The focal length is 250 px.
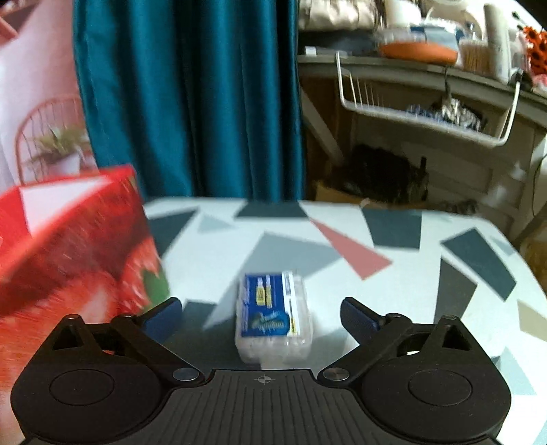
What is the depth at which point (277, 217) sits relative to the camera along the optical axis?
366mm

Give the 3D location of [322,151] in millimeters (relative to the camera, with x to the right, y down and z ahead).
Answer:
(222, -317, 861)

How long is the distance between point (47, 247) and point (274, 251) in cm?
23.6

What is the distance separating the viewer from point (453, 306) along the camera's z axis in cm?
19.7

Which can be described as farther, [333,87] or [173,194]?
[333,87]

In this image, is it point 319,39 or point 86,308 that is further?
point 319,39

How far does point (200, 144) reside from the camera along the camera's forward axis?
0.440m

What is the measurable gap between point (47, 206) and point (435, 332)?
1.100ft

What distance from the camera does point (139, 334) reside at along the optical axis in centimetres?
7.3

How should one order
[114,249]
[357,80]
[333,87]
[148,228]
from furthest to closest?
1. [333,87]
2. [357,80]
3. [148,228]
4. [114,249]

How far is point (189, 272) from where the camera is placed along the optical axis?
27.2 centimetres

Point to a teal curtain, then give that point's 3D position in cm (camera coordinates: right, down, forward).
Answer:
[188, 103], at (-12.9, -24.2, 39.5)

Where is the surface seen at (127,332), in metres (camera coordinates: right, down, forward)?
(-0.045, 0.031, 0.073)

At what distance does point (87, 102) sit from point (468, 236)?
2.293 feet

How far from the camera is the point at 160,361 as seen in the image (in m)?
0.061

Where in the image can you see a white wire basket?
[427,113]

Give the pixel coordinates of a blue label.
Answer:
[274,318]

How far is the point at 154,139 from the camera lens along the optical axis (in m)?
0.395

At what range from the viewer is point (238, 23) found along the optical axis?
334mm

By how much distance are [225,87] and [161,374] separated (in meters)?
0.431

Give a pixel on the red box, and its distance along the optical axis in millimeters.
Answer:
(79, 240), 125 millimeters
